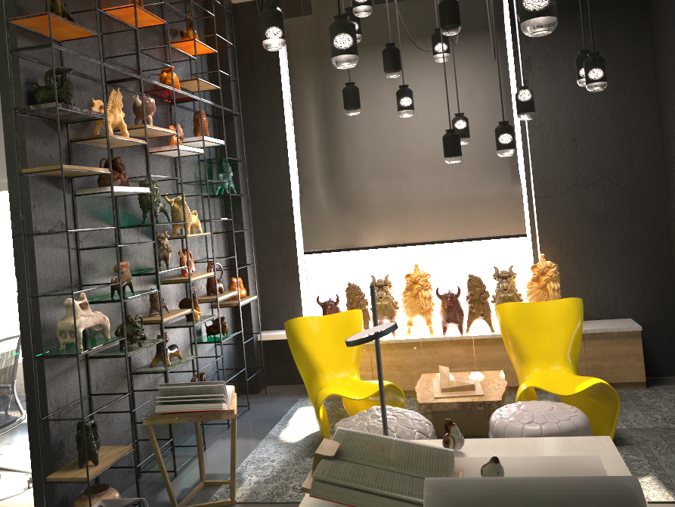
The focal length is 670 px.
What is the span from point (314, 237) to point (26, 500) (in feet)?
12.1

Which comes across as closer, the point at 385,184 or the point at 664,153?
the point at 664,153

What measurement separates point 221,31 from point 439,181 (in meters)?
2.61

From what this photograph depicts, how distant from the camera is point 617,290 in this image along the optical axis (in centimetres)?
598

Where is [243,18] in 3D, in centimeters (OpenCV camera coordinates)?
(-96, -241, 671)

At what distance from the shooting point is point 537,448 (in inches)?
93.0

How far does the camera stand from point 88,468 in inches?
145

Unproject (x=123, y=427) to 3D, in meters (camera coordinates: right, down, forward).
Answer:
(-1.43, 1.16, 4.55)

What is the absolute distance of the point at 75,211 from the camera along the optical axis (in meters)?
4.12

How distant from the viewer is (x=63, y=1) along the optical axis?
13.5 ft

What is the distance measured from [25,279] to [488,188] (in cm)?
418

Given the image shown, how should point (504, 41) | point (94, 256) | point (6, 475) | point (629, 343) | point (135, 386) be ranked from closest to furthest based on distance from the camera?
point (6, 475), point (94, 256), point (135, 386), point (629, 343), point (504, 41)

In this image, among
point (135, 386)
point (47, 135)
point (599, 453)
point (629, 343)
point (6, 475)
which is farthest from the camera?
point (629, 343)

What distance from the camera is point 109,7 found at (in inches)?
184

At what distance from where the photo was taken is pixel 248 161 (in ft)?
22.3

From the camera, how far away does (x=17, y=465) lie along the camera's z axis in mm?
3633

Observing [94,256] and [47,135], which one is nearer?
[47,135]

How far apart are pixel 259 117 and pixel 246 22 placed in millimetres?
993

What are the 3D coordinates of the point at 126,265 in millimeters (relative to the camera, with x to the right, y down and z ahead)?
(-1383, 80, 4400)

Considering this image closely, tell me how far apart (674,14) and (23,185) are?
4824 mm

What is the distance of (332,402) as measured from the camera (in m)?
6.09

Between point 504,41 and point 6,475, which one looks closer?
point 6,475

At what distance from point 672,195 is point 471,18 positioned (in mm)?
2420
